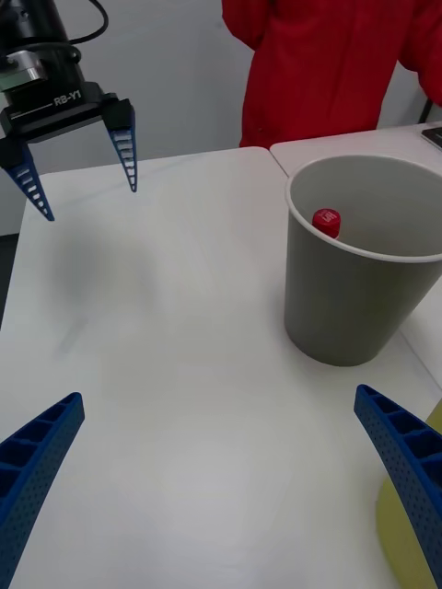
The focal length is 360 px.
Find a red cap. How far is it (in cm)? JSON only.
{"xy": [329, 222], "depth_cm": 39.0}
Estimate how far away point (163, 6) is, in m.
1.220
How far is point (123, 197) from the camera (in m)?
0.801
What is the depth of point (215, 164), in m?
0.894
